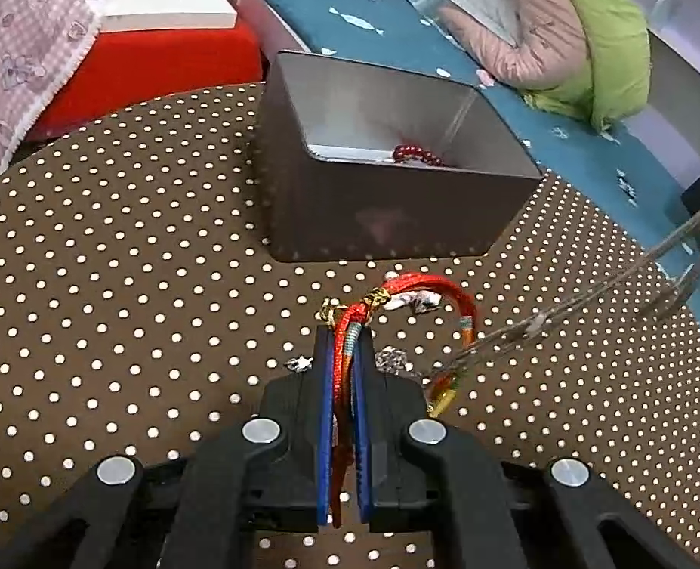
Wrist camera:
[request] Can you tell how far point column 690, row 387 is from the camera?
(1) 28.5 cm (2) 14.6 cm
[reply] 1
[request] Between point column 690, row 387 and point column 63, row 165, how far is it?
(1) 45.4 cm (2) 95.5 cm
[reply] 1
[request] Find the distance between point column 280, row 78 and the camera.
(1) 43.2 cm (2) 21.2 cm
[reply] 2
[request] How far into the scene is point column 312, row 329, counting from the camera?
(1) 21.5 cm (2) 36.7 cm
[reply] 1
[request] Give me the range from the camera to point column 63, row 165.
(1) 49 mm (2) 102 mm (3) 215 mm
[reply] 3
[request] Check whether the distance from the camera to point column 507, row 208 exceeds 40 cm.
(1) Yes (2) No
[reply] 2
